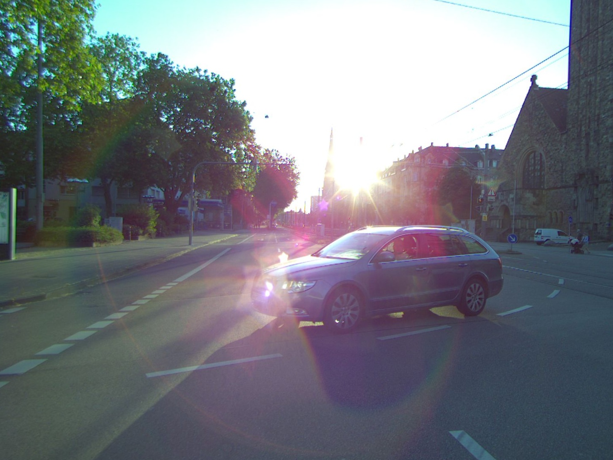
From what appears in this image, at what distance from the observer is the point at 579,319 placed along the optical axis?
697cm

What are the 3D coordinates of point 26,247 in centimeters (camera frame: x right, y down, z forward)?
(-1262, 75, 1912)

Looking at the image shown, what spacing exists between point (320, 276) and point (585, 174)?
51217 mm

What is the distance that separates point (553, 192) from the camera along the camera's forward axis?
5219cm

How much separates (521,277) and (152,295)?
1046cm

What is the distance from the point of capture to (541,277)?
41.1ft

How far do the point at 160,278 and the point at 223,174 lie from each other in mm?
43395

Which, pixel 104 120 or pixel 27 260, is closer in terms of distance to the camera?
pixel 27 260

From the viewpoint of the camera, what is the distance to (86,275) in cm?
1138

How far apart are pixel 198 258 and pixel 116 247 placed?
17.6 ft

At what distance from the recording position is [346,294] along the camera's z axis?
19.4 feet

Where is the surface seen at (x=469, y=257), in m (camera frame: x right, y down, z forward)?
(2.84, 0.46, 7.24)

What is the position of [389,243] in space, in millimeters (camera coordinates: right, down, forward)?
(1635, 252, 8189)

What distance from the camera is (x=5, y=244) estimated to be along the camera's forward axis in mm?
14653

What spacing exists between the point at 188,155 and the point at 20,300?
3974 centimetres

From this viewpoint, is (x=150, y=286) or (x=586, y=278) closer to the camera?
(x=150, y=286)

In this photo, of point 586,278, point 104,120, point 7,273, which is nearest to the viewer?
point 7,273

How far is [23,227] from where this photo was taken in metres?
24.9

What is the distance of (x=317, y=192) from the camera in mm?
70874

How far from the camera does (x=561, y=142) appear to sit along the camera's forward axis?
50.8m

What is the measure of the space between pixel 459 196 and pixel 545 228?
73.1ft

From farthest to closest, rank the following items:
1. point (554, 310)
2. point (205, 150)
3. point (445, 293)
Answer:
point (205, 150), point (554, 310), point (445, 293)

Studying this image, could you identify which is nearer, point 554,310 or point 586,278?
point 554,310
